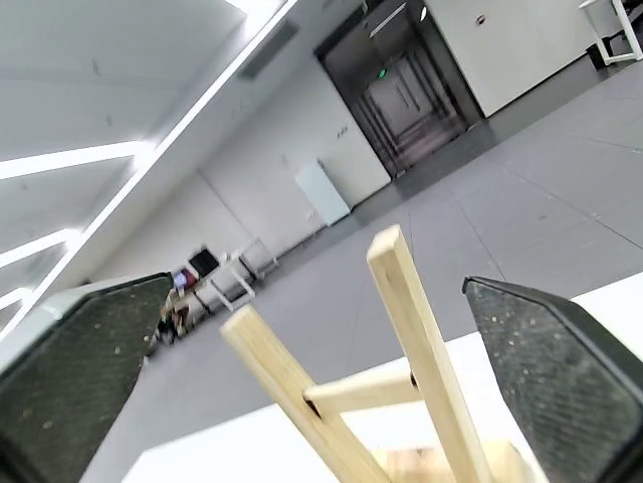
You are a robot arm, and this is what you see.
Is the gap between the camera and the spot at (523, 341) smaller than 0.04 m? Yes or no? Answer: No.
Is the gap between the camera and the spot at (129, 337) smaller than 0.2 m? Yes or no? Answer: Yes.
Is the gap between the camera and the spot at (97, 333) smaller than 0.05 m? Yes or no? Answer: No.
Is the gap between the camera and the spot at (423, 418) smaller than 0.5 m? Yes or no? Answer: Yes.
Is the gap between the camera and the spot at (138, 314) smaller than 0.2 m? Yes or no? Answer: Yes.
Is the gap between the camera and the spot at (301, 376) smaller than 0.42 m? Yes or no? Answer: Yes.
